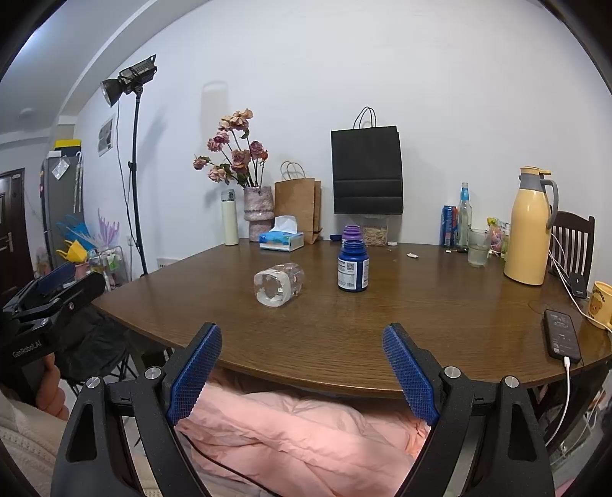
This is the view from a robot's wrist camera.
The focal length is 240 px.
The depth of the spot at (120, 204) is 146.0 cm.
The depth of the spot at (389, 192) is 75.2 cm.
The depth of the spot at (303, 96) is 86.0 cm.
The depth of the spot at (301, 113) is 88.8 cm.
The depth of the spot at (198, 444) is 22.7 cm.
